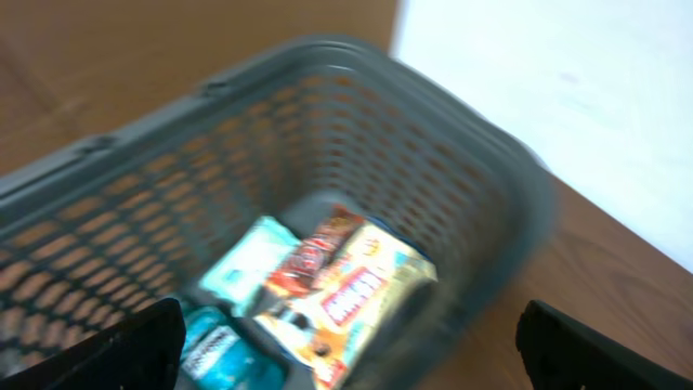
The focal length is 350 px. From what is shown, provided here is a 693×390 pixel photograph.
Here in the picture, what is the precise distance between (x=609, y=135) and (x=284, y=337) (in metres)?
0.56

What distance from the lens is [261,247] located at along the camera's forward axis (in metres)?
0.46

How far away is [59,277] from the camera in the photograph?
1.042 feet

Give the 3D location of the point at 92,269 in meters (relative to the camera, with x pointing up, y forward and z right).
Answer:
(-0.072, 0.340, -0.250)

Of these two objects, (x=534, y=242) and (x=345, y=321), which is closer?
(x=534, y=242)

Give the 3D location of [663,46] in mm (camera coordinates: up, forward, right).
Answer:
(188, 438, 395)

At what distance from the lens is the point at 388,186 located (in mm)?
455

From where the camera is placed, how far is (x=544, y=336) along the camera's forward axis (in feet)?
0.28

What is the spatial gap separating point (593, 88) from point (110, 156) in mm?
624

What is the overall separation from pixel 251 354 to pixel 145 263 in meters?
0.16

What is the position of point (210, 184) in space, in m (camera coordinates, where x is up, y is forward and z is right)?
(0.012, 0.384, -0.151)

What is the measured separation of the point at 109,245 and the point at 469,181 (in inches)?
13.99

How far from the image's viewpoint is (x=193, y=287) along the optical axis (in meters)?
0.46

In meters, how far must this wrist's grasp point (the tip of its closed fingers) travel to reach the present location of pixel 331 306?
0.34

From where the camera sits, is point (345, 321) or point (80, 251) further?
point (345, 321)

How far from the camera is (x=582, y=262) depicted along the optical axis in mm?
552

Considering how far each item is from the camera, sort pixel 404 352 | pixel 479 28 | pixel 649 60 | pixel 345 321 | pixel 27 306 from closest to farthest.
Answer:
pixel 404 352 < pixel 27 306 < pixel 345 321 < pixel 649 60 < pixel 479 28

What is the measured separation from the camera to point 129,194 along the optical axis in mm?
320

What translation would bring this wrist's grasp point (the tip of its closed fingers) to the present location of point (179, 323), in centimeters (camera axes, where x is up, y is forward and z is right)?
(-0.2, 0.4, -4.7)

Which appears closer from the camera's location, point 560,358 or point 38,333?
point 560,358

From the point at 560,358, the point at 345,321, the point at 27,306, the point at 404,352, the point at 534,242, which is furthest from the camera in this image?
the point at 345,321

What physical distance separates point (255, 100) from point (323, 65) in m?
0.08

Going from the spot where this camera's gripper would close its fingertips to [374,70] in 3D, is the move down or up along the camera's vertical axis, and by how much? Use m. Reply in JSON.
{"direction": "up", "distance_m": 0.162}

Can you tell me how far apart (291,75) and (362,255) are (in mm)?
242

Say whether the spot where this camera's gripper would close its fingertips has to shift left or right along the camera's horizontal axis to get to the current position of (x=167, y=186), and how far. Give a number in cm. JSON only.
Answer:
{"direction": "left", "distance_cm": 17.7}

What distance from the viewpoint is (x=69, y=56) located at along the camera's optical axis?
1.290 feet

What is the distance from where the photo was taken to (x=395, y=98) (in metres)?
0.36
